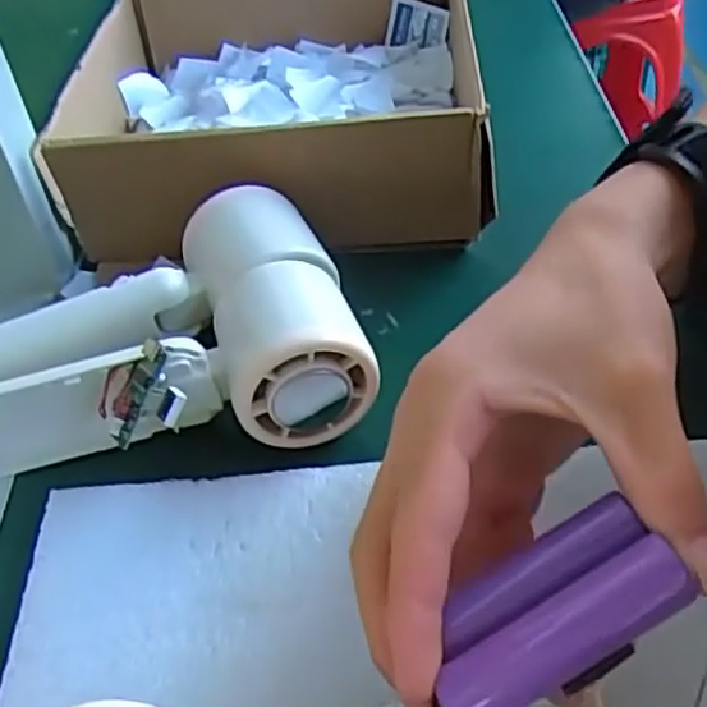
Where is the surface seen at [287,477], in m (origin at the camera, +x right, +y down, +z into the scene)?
(-0.025, 0.046, 0.312)

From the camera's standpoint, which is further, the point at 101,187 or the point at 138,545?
the point at 101,187

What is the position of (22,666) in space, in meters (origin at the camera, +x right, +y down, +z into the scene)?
(-0.105, 0.100, 0.270)

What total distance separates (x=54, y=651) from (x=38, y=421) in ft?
0.328

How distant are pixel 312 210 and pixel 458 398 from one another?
20.9 centimetres

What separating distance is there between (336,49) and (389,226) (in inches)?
7.17

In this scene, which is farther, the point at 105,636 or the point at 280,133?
the point at 280,133

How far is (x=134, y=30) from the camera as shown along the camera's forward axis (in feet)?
1.741

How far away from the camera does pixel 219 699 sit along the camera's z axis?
10.07 inches

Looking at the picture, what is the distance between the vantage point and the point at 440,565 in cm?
20.6

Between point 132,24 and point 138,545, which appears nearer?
point 138,545

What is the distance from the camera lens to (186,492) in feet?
1.030

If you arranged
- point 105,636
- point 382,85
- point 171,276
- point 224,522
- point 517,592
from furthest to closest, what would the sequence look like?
point 382,85, point 171,276, point 224,522, point 105,636, point 517,592

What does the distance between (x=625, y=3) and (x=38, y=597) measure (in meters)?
1.289

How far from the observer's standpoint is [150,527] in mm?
304

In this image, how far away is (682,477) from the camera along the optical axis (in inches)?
7.99

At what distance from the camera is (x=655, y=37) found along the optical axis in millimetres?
1395

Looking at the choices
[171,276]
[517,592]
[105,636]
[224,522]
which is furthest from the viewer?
[171,276]

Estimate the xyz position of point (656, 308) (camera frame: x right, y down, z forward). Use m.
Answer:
(0.083, -0.012, 0.228)

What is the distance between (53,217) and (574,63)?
34.6 centimetres

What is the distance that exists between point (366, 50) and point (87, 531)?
0.353 meters

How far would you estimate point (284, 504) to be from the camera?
0.305m

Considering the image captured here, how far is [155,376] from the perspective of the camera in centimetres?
30.5
